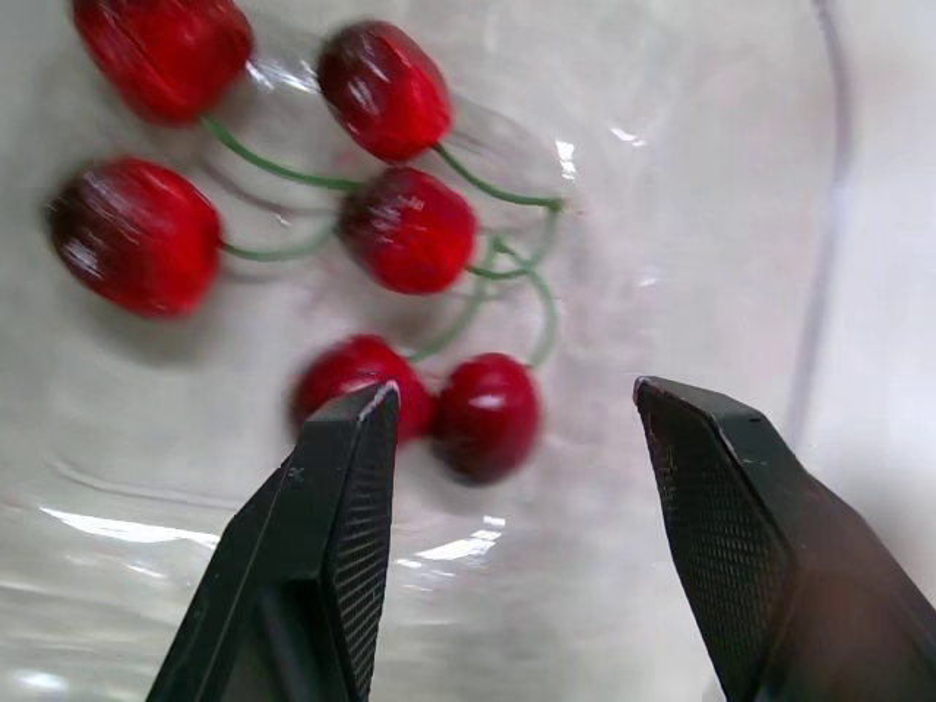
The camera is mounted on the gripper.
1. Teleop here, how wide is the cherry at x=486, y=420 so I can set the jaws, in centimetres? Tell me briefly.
From the image, the width of the cherry at x=486, y=420 is estimated at 2.7 centimetres.
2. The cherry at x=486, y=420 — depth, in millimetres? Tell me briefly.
The range from the camera to the cherry at x=486, y=420 is 138 millimetres.
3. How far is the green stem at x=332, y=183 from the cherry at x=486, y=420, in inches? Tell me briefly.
The 3D distance between the green stem at x=332, y=183 and the cherry at x=486, y=420 comes to 2.6 inches.
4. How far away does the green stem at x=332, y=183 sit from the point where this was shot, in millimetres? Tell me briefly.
The z-distance from the camera to the green stem at x=332, y=183 is 135 millimetres.
